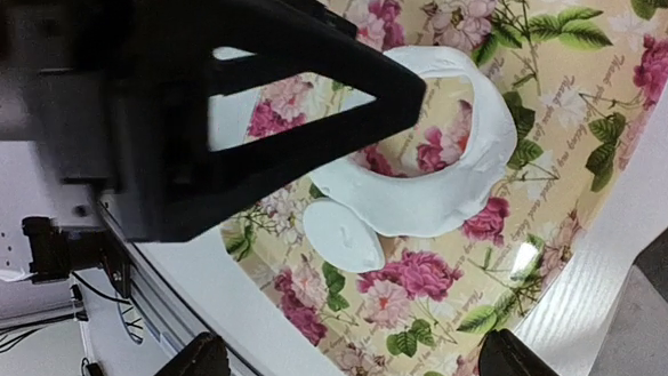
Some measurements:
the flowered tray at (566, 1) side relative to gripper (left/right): right
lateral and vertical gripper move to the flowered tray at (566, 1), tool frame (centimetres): 9.8 right; 8.1 up
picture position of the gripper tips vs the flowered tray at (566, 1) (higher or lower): lower
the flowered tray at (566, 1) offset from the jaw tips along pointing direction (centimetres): 11.4
